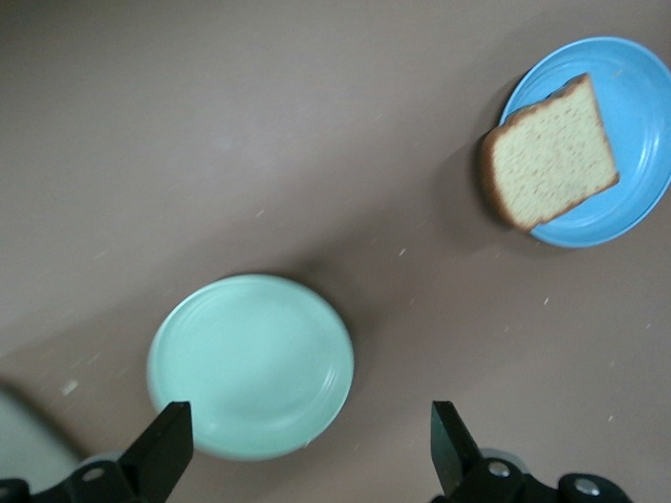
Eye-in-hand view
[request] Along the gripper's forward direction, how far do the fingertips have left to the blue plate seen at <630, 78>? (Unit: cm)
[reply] 25.6 centimetres
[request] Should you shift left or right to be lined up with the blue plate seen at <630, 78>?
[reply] right
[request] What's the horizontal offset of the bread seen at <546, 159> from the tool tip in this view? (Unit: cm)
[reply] right by 20.5 centimetres
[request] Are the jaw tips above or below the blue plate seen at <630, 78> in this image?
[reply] below
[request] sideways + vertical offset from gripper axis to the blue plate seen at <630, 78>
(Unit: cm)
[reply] right by 29.9 centimetres, then up by 21.7 centimetres
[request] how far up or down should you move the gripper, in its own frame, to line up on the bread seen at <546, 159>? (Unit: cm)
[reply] up by 13.3 centimetres
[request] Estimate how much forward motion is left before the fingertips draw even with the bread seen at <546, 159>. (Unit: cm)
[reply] 22.8 centimetres
